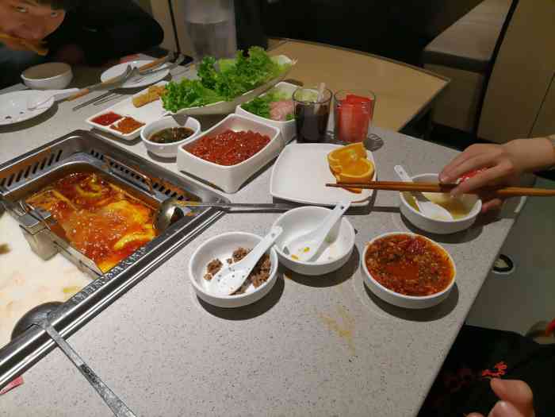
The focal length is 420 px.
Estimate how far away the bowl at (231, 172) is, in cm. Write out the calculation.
Edge pixels: (195, 178), (276, 127)
True size across the view ≈ 17.6 cm
Size in the image = √((276 - 195)² + (178 - 127)²) = 96 px
Depth = focal length · true size / size in the image = 420 · 17.6 / 96 = 77.0 cm
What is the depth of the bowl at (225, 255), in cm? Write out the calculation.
Edge pixels: (188, 270), (278, 270)
True size across the view ≈ 12.7 cm
Size in the image = 278 - 188 = 90 px
Depth = focal length · true size / size in the image = 420 · 12.7 / 90 = 59.3 cm
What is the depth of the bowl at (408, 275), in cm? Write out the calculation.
Edge pixels: (361, 270), (456, 270)
True size across the view ≈ 12.4 cm
Size in the image = 456 - 361 = 95 px
Depth = focal length · true size / size in the image = 420 · 12.4 / 95 = 54.8 cm
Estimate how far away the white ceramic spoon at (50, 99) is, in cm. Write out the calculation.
Edge pixels: (27, 105), (77, 91)
True size across the view ≈ 12.5 cm
Size in the image = √((77 - 27)² + (105 - 91)²) = 52 px
Depth = focal length · true size / size in the image = 420 · 12.5 / 52 = 101.0 cm
